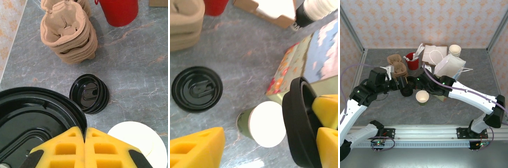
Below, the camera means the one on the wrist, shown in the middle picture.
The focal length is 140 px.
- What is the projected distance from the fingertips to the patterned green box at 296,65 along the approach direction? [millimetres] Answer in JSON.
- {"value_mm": 285}
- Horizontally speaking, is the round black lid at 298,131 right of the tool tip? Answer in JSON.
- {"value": true}
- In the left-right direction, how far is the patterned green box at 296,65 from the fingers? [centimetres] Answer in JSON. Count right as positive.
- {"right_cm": 6.6}
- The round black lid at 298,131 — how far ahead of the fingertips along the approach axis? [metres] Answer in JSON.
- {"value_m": 0.015}
